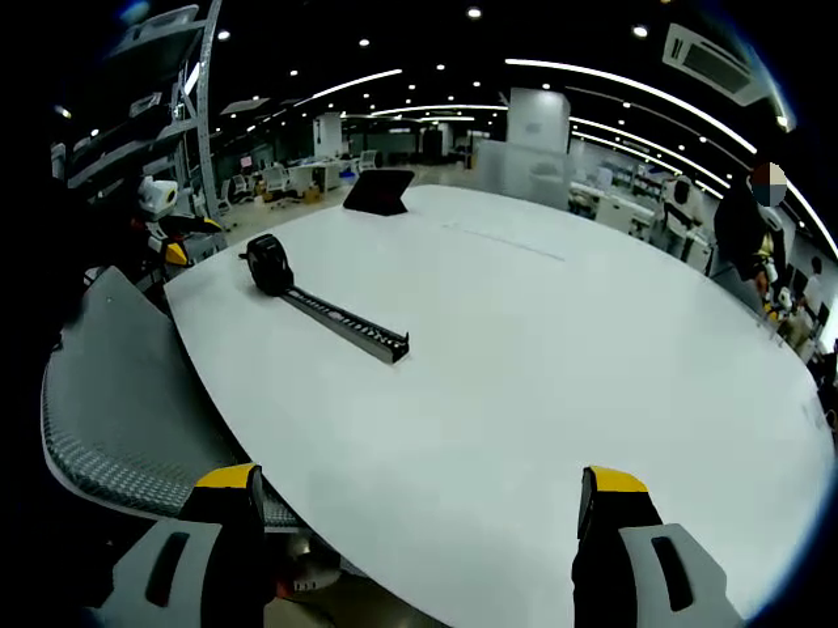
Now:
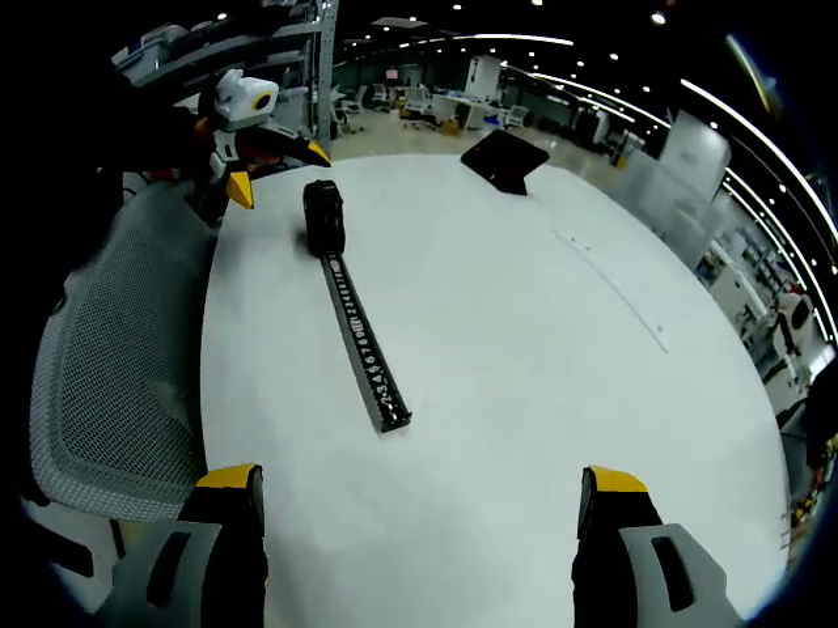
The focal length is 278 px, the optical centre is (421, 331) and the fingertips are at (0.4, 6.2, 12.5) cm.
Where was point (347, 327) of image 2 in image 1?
[328, 320]
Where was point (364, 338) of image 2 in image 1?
[345, 318]
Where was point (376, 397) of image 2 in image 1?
[376, 343]
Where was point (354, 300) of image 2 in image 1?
[323, 304]
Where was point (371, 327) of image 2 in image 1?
[346, 312]
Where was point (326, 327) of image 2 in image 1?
[310, 329]
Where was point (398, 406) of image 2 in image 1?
[396, 340]
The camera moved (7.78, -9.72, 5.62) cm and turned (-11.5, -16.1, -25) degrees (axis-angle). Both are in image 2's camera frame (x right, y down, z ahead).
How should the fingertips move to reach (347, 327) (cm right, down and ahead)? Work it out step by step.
Match in image 1: (328, 320)
Lens distortion: small
Without the rotation = (328, 320) rotated by (11.5, 16.1, 25) degrees = (430, 244)
Parallax in x = 430 - 347 = 83 px
Pixels from centre = 430 - 421 = 9 px
Depth = (focal length * move right - pixels from centre * move ahead) / parallax = (278 * 7.78 - 9 * 5.62) / 83 = (2162.84 - 50.58) / 83 = 2112.26 / 83 = 25.4 cm
Right of the camera = (x - centre x) * depth / focal length = (347 - 421) * 25.4 / 278 = -6.8 cm
Down from the camera = (y - centre y) * depth / focal length = (327 - 331) * 25.4 / 278 = -0.4 cm
Offset = (right, down, depth) - fingertips = (-6.8, -0.4, 25.4) - (0.4, 6.2, 12.5) = (-7.2, -6.6, 12.9) cm
Is that point where the fingertips would close? no
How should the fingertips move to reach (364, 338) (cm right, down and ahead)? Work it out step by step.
Match in image 1: (345, 318)
Lens distortion: small
Without the rotation = (345, 318) rotated by (11.5, 16.1, 25) degrees = (446, 249)
Parallax in y = 249 - 338 = -89 px
Pixels from centre = 249 - 331 = -82 px
Depth = (focal length * move down - pixels from centre * move ahead) / parallax = (278 * (-9.72) - (-82) * 5.62) / (-89) = (-2702.16 - (-460.84)) / (-89) = -2241.32 / (-89) = 25.2 cm
Right of the camera = (x - centre x) * depth / focal length = (364 - 421) * 25.2 / 278 = -5.2 cm
Down from the camera = (y - centre y) * depth / focal length = (338 - 331) * 25.2 / 278 = 0.6 cm
Offset = (right, down, depth) - fingertips = (-5.2, 0.6, 25.2) - (0.4, 6.2, 12.5) = (-5.6, -5.6, 12.7) cm
Is that point where the fingertips would close? no
